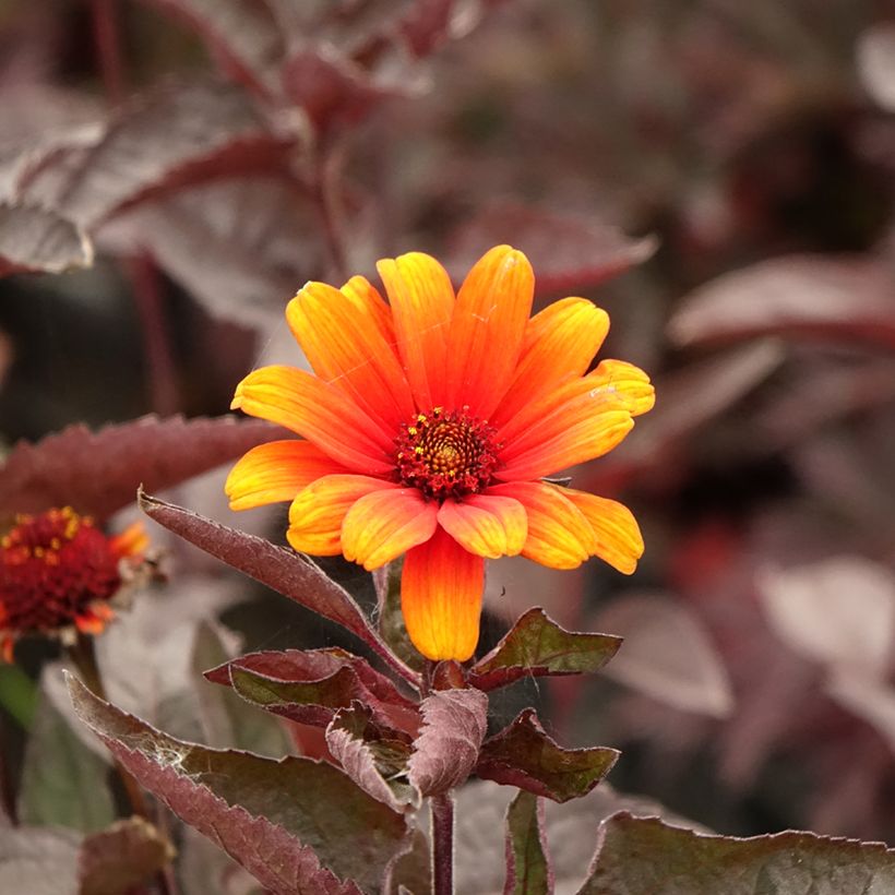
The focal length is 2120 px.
If I'm looking through this camera, how far away is the flower center disc at 446,453? Answer: 0.31 m
How long would a straight line from the flower center disc at 446,453 to the petal with orange gradient at 489,329 be? Answer: 0.02 m
Work out how far the point at 295,582 is from the camera's viewpoint. Answer: 0.29 m
Give the depth of the petal with orange gradient at 489,329 relative to the camera. Answer: 0.31 m
Is the point at 194,758 nearer to the point the photo was taken from than the point at 47,227? Write 1 for yes and 0 for no. Answer: 1
